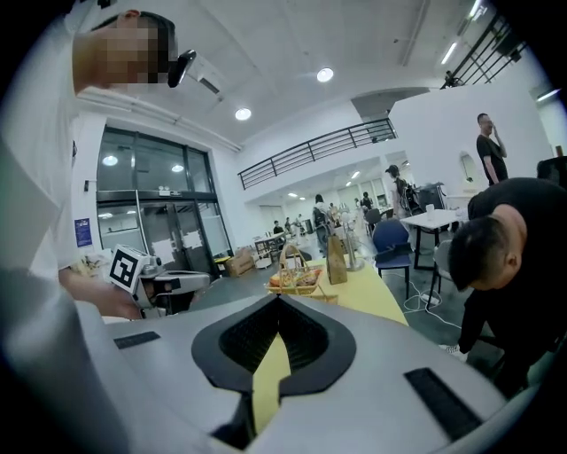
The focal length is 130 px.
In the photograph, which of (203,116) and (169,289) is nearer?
(169,289)

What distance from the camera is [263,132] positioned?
4.741m

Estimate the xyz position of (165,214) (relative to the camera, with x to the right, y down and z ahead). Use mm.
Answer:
(-2849, -355, 2676)

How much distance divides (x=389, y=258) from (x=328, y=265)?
109.4 cm

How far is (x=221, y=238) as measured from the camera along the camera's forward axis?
14.204 ft

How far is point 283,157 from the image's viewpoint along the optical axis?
4.536m

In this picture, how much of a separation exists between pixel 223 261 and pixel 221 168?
328.2 cm

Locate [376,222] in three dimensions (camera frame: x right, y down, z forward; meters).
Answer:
(2.502, -0.171, 3.122)

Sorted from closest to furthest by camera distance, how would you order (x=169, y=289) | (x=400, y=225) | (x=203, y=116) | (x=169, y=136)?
(x=169, y=289), (x=400, y=225), (x=169, y=136), (x=203, y=116)

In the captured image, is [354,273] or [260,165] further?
[260,165]

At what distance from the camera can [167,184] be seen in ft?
9.551

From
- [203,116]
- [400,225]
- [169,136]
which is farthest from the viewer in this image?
[203,116]

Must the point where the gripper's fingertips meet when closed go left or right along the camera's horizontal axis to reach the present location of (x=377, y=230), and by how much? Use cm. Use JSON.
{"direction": "right", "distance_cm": 120.8}

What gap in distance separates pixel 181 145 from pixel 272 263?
15.675ft

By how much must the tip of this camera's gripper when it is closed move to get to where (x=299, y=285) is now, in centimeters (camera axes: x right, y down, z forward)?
(7.0, 14.2, 33.4)

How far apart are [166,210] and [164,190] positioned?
1.675 ft

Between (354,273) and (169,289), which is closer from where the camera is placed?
(169,289)

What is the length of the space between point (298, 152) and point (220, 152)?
292.8 centimetres

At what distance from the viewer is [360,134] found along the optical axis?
12.051 feet

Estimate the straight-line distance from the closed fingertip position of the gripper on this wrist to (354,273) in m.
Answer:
0.823

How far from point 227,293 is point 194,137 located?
185.07 inches

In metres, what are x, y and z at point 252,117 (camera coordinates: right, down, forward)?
(-1.085, -4.093, 4.054)

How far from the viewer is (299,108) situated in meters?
4.029

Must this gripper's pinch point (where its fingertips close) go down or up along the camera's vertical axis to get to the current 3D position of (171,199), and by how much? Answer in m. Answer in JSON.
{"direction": "up", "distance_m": 0.816}

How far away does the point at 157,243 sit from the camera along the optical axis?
238.5 centimetres

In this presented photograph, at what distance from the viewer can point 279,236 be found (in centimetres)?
418.2

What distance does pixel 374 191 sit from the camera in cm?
697.6
